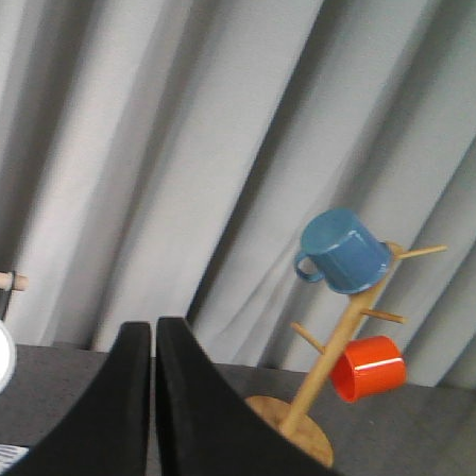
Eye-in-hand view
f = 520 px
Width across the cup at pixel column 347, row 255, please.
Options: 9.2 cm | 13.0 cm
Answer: 9.2 cm
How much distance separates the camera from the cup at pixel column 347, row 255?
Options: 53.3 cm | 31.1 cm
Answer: 53.3 cm
